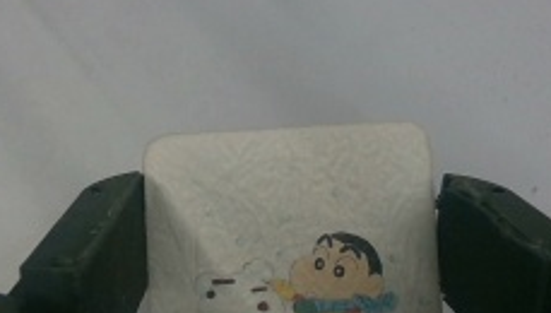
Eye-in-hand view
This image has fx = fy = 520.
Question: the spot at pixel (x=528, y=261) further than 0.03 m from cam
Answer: yes

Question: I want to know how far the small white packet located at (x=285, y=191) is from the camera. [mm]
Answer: Roughly 90 mm from the viewpoint.

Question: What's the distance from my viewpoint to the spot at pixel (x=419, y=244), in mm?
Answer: Depth: 89 mm.

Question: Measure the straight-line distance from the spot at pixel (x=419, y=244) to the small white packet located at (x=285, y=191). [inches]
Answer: 1.0 in

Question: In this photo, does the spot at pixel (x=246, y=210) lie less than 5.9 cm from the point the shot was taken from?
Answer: no

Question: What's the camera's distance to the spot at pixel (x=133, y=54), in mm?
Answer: Somewhere near 163 mm.

